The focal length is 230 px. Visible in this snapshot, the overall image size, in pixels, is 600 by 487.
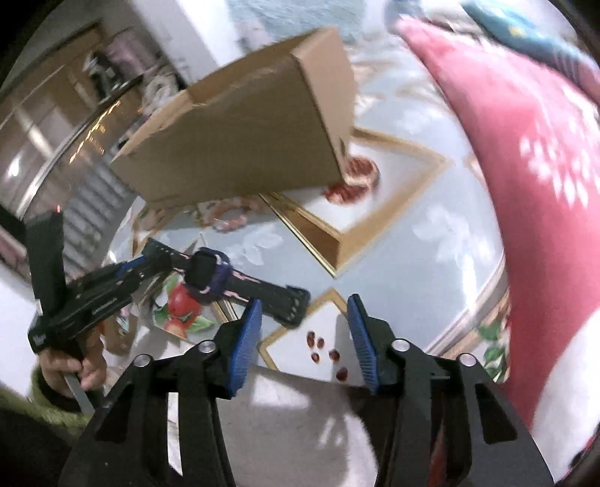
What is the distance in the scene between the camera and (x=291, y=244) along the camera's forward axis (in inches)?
7.17

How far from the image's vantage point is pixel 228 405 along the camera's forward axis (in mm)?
137

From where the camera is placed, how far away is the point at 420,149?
175 millimetres

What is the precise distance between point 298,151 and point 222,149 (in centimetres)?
6.6

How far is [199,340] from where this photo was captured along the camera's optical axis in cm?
16.9

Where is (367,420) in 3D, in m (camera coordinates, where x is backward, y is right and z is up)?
(-0.106, 0.036, -0.104)

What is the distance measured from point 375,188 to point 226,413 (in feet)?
0.708

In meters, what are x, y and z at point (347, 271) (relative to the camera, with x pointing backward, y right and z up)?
(-0.153, 0.028, -0.016)

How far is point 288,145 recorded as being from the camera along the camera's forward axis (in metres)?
0.161

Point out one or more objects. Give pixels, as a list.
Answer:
- fuzzy green sleeve (33, 393)

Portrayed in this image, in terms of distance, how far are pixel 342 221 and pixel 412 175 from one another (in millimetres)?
69

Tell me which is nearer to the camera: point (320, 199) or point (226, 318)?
point (226, 318)

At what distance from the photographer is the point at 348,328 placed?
0.134m

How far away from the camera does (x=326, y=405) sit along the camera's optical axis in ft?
0.388

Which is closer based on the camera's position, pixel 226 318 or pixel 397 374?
pixel 397 374

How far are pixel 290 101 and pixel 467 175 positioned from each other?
0.481 ft

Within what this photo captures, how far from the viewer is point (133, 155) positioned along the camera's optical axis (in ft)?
0.633

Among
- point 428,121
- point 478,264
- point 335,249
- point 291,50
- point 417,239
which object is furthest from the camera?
point 291,50
